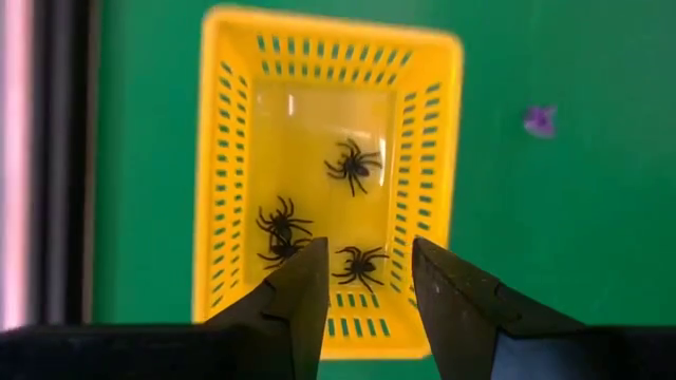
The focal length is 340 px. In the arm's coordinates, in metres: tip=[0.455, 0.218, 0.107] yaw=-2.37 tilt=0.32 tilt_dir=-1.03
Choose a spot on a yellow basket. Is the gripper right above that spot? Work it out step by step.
Yellow basket: pixel (327, 179)
Spot straight below the gripper: (346, 218)
Gap right in the picture ≈ -0.011 m
Gap up in the picture ≈ 0.023 m
Picture right, in the arm's axes = (cos(yaw), sin(yaw)) = (cos(-2.37), sin(-2.37)) = (-0.717, -0.697)
Picture up, in the arm's axes = (-sin(yaw), cos(yaw)) = (0.697, -0.717)
Move = gap right * picture right + gap up * picture up = -0.011 * (-0.717, -0.697) + 0.023 * (0.697, -0.717) = (0.024, -0.009) m
Goal = tip + move = (0.455, 0.218) + (0.024, -0.009) = (0.479, 0.209) m
Distance to move = sqrt(0.024^2 + (-0.009)^2) = 0.026 m
Lined up (within 0.02 m)? 0.026 >= 0.02, so no
